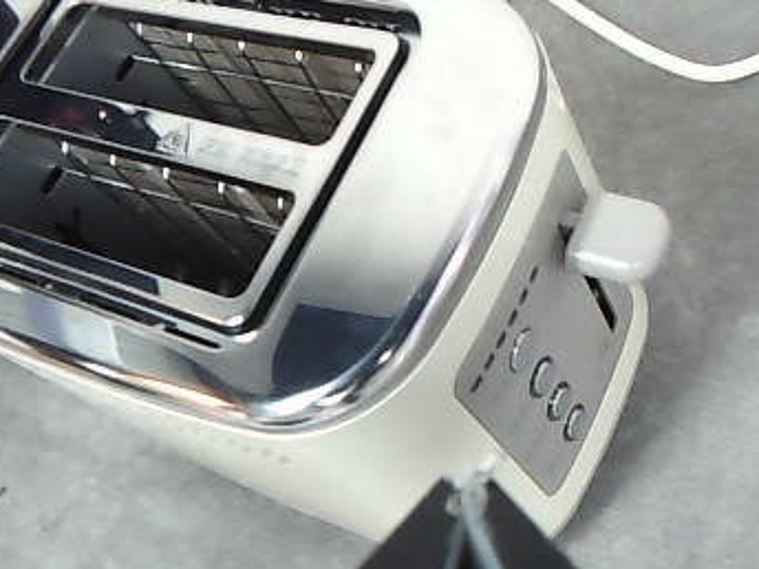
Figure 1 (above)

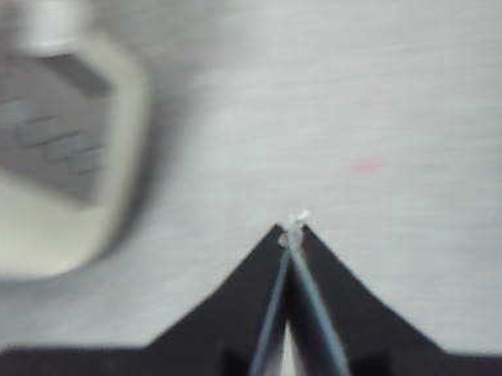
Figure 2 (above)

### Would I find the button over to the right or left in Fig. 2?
left

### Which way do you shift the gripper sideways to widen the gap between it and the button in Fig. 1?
left

